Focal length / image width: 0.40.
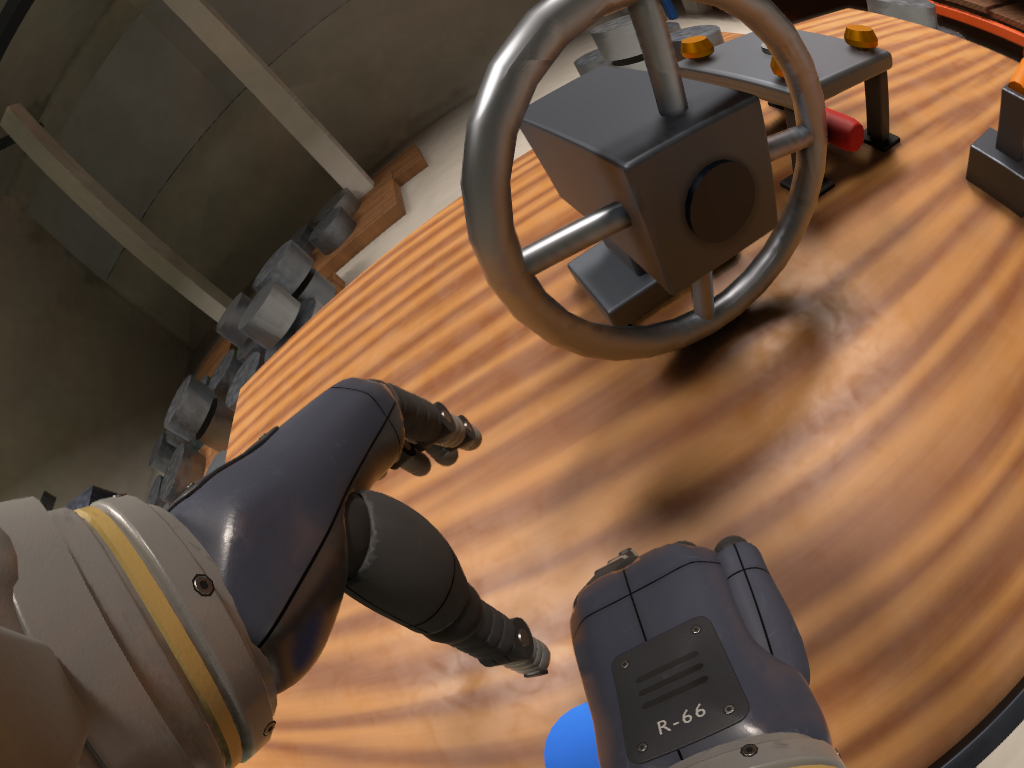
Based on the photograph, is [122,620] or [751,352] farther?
[751,352]

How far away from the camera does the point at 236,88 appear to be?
341.6 cm

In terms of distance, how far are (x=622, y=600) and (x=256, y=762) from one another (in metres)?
0.586

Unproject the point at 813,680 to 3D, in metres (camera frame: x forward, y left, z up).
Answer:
(0.160, -0.188, -0.184)

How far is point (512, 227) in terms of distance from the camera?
20.6 cm

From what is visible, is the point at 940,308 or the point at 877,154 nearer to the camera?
the point at 940,308

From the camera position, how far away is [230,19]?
2735 mm

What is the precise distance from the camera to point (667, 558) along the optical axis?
13.3 cm

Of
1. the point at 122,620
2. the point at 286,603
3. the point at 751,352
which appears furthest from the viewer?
the point at 751,352

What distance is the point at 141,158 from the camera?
3379 millimetres

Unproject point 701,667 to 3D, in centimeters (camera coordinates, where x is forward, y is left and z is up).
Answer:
(8.6, -5.2, -7.8)

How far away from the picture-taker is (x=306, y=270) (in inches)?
98.78

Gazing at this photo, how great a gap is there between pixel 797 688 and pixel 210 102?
6.304 meters

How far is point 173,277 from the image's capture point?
12.102ft

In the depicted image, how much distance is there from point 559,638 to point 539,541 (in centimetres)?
8.1

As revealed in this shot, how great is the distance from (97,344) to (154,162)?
115.97 inches

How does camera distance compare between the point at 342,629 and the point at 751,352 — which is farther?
the point at 342,629

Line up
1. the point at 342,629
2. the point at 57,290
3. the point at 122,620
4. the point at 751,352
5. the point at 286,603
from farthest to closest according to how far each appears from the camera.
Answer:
the point at 57,290 > the point at 342,629 > the point at 751,352 > the point at 286,603 > the point at 122,620

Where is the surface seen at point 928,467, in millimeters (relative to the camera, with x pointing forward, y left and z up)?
(179, -291, -58)

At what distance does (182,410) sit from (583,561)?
2.987 metres

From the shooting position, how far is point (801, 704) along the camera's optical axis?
0.064 meters

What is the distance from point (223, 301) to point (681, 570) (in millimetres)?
5652

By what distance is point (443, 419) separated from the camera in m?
0.177
